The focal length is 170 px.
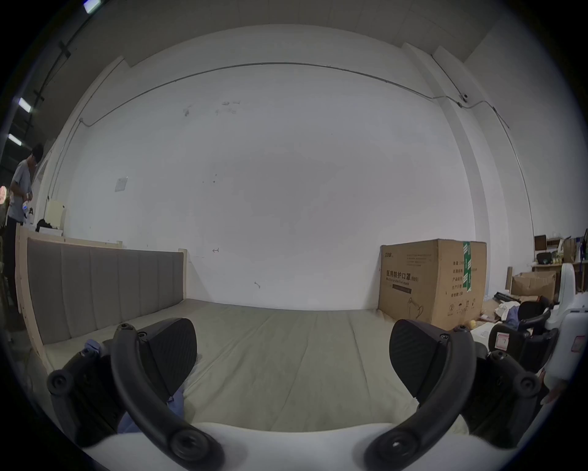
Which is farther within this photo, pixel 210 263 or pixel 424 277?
pixel 210 263

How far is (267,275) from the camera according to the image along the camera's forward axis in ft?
3.977

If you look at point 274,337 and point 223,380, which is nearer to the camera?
point 223,380

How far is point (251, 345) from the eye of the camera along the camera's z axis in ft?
2.029

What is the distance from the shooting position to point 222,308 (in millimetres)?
1047

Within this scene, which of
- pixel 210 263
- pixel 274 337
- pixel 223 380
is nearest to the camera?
pixel 223 380

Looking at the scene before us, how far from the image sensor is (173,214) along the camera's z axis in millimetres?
1230

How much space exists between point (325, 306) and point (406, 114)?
7.315 feet

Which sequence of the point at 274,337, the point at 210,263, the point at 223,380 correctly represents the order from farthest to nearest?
the point at 210,263, the point at 274,337, the point at 223,380

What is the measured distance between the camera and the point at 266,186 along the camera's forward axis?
1283 millimetres

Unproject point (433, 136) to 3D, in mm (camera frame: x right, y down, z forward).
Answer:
(1652, -1179, 1398)

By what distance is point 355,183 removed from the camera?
1.307m

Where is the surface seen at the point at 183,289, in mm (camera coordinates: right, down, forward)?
(-847, 409, 1123)

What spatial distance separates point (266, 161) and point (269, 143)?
18.0 centimetres

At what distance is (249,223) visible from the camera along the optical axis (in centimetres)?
124.8

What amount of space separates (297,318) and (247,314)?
0.312 metres

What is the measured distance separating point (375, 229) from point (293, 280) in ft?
2.443

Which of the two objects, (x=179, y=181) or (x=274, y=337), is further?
(x=179, y=181)

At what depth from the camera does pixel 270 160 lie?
4.294 feet

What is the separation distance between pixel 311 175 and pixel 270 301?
1.006 metres

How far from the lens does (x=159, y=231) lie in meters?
1.208

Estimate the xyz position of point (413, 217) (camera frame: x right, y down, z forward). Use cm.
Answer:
(105.0, -16.7, 129.1)

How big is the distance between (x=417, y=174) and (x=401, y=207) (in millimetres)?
444
